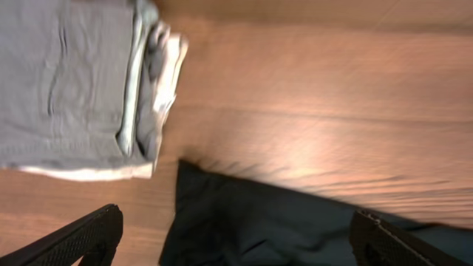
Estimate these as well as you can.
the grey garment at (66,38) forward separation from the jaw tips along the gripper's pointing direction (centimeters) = 25
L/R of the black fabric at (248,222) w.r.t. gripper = right
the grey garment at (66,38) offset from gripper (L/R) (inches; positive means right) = -8
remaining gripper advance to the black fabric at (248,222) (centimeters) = 21
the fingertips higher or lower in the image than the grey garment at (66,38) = lower
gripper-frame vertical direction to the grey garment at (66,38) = up
